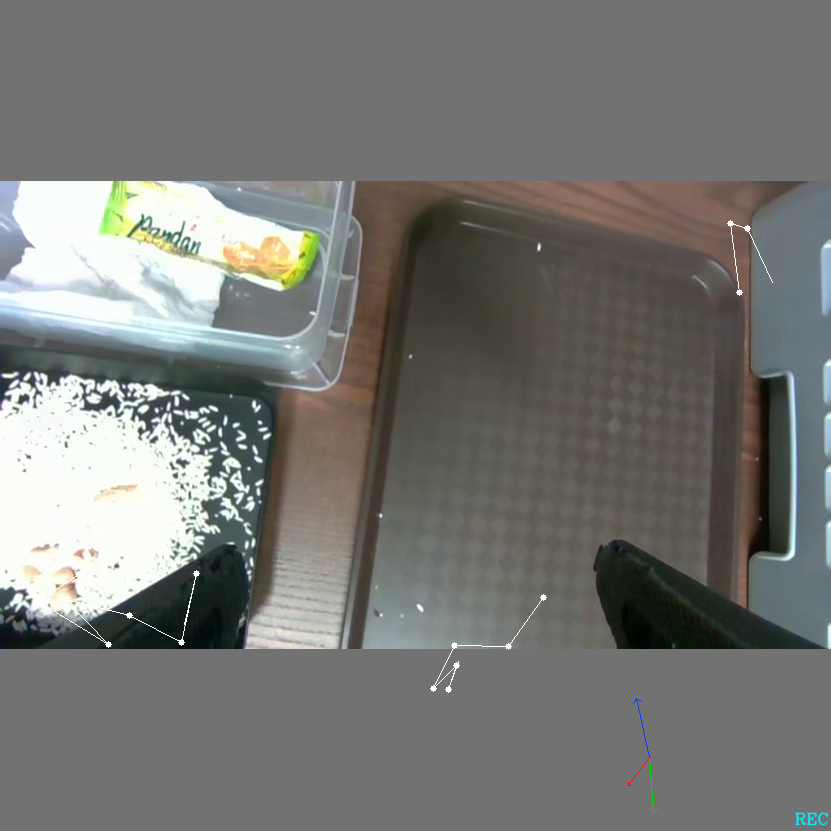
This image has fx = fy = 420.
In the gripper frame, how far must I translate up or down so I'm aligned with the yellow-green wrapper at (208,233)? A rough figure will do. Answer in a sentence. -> Jog 58mm up.
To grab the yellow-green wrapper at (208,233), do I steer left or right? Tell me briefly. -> Left, judging by the image.
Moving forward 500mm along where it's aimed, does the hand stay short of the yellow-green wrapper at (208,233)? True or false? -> false
